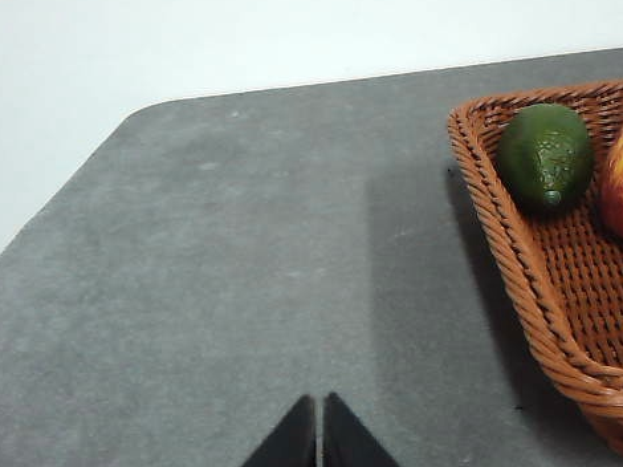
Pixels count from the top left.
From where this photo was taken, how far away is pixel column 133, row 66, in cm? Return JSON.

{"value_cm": 72.3}

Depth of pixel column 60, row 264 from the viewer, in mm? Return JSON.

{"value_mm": 429}

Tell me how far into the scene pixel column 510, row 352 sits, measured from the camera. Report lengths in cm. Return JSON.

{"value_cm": 29.2}

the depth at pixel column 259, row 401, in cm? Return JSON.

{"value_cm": 28.7}

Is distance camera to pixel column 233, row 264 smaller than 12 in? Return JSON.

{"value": false}

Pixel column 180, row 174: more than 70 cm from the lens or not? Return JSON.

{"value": false}

